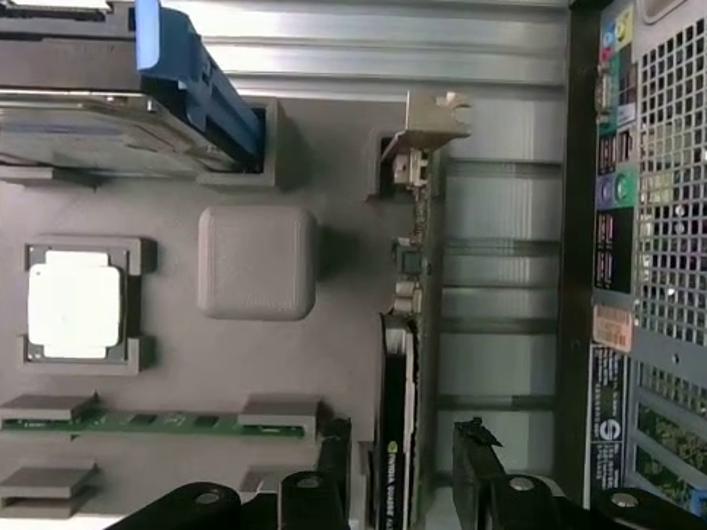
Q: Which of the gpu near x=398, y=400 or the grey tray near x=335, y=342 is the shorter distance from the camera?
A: gpu
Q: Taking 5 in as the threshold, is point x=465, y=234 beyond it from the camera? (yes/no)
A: Yes.
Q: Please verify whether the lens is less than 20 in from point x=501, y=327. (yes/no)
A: Yes.
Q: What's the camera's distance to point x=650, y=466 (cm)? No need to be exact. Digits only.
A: 25
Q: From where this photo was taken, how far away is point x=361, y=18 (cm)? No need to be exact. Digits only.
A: 29
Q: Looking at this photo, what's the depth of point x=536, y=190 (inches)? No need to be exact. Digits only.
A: 11
